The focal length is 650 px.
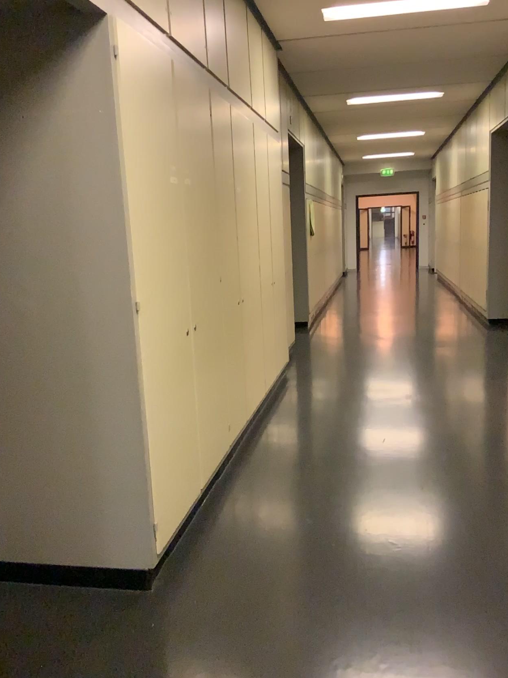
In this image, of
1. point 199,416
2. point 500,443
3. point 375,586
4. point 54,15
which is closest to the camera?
point 54,15

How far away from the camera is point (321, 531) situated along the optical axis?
9.82 feet

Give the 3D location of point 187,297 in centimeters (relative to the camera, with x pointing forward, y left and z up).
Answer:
(302, 31, 19)

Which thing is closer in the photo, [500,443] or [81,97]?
[81,97]

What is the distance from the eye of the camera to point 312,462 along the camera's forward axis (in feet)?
12.7

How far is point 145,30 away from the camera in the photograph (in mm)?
2443

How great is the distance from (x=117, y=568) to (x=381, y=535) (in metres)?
1.18

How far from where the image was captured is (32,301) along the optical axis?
244cm

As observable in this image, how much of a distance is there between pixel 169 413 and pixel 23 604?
0.92m

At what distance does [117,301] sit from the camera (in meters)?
2.38

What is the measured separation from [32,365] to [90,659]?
107 cm

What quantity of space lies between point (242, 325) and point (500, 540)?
2100 mm

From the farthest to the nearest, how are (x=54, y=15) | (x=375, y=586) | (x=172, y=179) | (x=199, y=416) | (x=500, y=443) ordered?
(x=500, y=443)
(x=199, y=416)
(x=172, y=179)
(x=375, y=586)
(x=54, y=15)

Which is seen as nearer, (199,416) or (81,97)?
(81,97)

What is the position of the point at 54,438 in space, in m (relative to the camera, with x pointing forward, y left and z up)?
(2.52, 0.78, -0.38)

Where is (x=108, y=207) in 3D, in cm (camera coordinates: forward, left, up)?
(233, 52, 47)

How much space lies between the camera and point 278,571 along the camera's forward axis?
2.67m

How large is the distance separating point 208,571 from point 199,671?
24.5 inches

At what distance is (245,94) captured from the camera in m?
4.50

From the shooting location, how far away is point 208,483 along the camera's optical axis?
3.54 meters

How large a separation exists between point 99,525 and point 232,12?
10.7ft

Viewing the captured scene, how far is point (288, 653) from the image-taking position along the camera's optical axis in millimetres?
2146

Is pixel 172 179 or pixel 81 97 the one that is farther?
pixel 172 179
